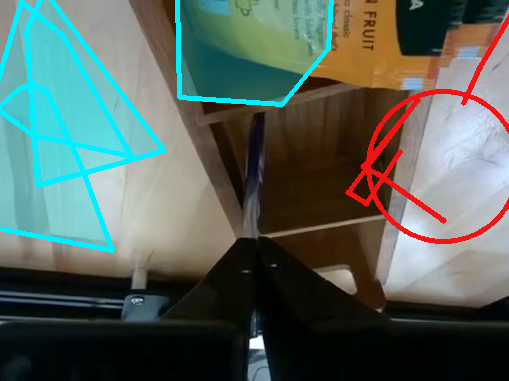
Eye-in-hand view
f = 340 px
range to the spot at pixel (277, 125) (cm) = 16.6
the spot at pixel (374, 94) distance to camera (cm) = 14.5
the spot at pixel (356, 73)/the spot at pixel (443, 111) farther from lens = spot at pixel (443, 111)
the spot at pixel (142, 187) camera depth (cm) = 20.1
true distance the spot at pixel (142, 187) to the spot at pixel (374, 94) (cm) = 13.4
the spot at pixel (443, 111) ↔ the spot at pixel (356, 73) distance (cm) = 11.8
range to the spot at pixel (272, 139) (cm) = 17.2
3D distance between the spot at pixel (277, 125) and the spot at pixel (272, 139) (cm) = 0.8
